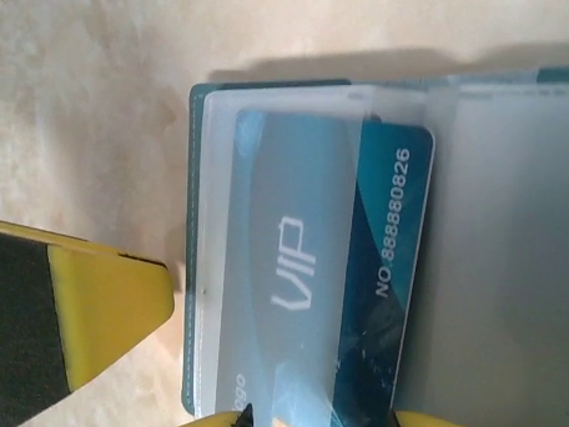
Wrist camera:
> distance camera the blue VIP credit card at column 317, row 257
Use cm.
It's roughly 10.0 cm from the lens.
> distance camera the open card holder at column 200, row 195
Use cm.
It's roughly 13.9 cm from the lens.
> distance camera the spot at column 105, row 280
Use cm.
It's roughly 12.5 cm from the lens.
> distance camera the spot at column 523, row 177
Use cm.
It's roughly 7.7 cm from the lens.
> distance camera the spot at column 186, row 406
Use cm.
It's roughly 15.7 cm from the lens.
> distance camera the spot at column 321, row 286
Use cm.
It's roughly 10.0 cm from the lens.
